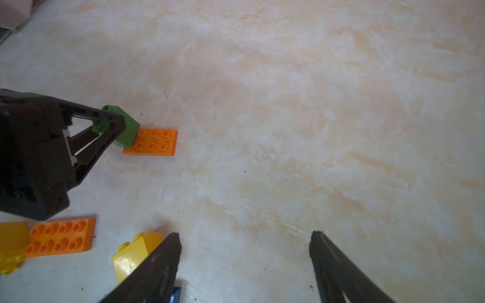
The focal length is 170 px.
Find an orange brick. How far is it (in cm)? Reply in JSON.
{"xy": [155, 141], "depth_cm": 21.2}
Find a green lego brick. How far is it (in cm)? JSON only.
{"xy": [123, 141], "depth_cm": 19.8}
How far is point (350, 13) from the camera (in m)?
0.274
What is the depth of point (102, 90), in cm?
26.0
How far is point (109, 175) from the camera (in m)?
0.216
